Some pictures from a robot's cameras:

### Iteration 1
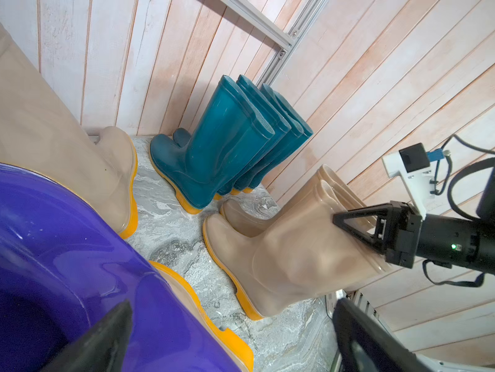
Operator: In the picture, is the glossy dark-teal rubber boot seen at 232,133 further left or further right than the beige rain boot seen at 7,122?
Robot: right
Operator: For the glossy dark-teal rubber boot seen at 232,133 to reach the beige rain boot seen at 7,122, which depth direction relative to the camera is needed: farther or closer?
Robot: closer
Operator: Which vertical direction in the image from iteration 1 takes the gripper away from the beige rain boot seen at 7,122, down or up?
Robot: down

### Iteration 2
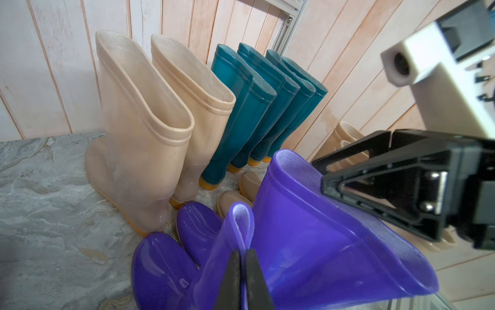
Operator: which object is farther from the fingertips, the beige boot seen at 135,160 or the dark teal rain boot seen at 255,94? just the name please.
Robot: dark teal rain boot
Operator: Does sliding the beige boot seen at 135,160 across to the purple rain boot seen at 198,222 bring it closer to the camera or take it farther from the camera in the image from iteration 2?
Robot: farther
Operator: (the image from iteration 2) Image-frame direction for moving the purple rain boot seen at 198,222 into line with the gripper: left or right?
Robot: right
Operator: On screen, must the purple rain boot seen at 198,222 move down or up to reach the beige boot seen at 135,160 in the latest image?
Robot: up
